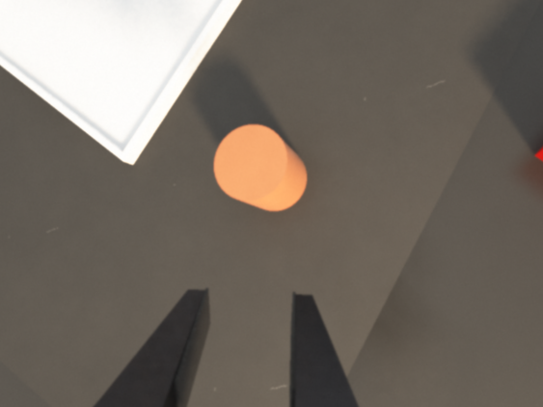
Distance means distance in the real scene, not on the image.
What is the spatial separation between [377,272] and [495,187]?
77 mm

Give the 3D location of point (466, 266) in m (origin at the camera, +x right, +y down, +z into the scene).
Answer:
(0.103, 0.033, 0.207)

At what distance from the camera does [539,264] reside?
197 millimetres

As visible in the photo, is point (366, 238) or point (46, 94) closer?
point (366, 238)

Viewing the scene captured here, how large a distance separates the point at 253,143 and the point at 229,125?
6.2 centimetres

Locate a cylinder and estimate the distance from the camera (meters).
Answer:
(259, 168), 0.201 meters

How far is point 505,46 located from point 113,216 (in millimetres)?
265

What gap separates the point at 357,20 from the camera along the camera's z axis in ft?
0.794

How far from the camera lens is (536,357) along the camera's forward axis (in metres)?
0.192

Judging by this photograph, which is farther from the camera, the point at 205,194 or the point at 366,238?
the point at 205,194

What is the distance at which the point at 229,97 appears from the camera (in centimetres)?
26.2

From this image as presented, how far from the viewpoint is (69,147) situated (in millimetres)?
297

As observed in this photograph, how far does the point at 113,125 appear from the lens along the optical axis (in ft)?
0.932

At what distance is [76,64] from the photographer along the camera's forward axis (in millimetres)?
302

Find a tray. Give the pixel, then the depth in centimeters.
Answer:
(108, 40), 29.6 centimeters

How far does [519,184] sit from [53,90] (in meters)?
0.322

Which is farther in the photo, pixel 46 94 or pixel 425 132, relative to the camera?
pixel 46 94

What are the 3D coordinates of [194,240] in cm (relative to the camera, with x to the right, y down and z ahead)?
(-4.9, 2.4, 25.6)

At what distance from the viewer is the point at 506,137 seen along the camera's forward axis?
209mm
